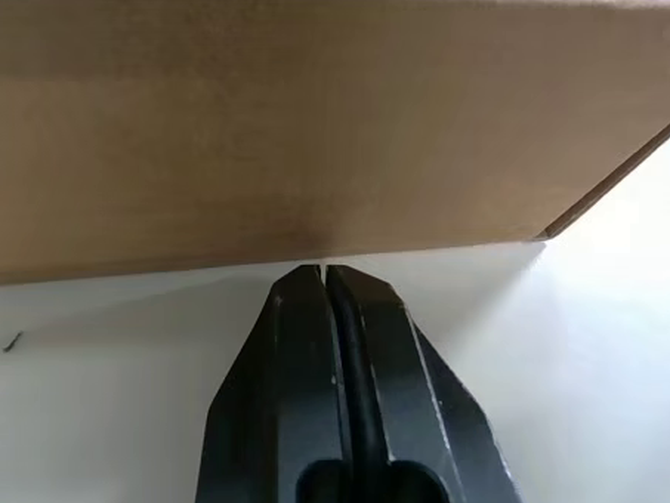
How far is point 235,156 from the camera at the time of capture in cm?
7.3

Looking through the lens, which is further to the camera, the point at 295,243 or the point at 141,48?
the point at 295,243

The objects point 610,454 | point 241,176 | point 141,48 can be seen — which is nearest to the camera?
point 141,48

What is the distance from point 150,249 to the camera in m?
0.092

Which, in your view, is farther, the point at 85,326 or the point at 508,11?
the point at 85,326

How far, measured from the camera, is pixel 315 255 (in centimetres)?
10.8

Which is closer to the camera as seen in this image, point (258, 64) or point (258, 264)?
point (258, 64)

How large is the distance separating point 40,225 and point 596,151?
85 mm

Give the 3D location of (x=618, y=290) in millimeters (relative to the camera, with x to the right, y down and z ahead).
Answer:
(60, 8, 129)

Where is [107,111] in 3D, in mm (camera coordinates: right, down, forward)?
(-25, -15, 62)

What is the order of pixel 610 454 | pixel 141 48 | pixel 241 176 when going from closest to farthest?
pixel 141 48 → pixel 241 176 → pixel 610 454

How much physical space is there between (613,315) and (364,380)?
0.264ft

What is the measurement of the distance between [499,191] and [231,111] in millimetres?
53

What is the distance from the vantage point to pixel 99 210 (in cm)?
7.9

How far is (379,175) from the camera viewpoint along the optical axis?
86 millimetres

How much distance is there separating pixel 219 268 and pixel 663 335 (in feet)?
0.305

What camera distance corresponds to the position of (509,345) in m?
0.116

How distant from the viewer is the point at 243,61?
0.060 m

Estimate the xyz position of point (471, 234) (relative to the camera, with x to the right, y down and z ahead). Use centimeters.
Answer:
(2.6, -0.3, 11.8)

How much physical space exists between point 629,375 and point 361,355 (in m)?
0.075

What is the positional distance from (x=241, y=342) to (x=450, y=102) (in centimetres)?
5.2

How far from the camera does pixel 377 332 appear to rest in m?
0.071

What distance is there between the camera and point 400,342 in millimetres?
71
